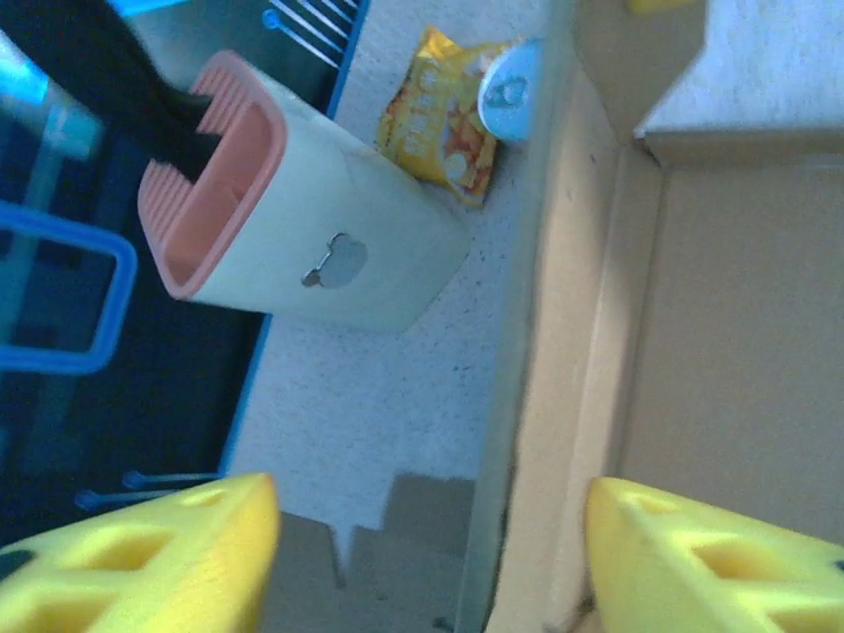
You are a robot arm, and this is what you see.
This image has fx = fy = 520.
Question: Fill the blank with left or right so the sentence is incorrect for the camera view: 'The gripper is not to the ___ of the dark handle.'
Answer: right

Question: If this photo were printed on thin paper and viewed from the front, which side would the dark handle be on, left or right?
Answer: left

